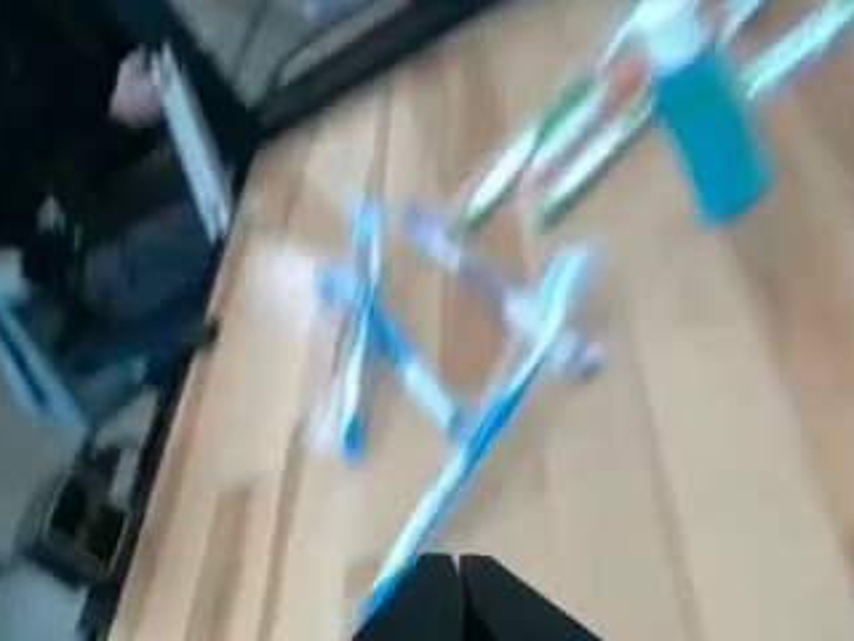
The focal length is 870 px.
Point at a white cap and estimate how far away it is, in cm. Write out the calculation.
Pixel: (668, 25)
Edges: (639, 4), (703, 47)
Size in pixels = √((703 - 639)² + (47 - 4)²) = 77 px
Physical size ≈ 2.9 cm
Depth = focal length × physical size / size in pixels = 870 × 2.9 / 77 = 32.8 cm
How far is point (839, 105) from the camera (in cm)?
36.8
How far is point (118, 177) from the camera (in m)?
0.85
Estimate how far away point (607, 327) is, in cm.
36.2
